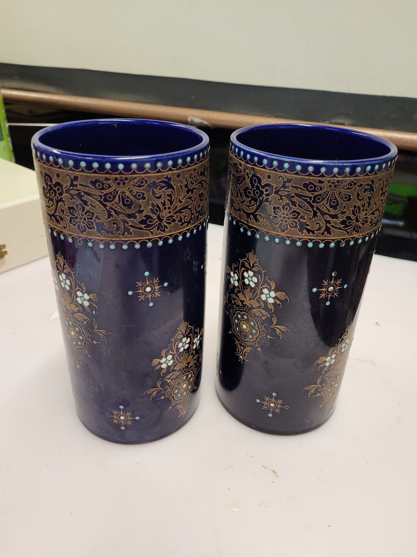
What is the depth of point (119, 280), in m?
0.244
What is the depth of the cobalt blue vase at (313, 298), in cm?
31.1
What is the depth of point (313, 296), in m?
0.260
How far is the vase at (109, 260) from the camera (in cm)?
29.6
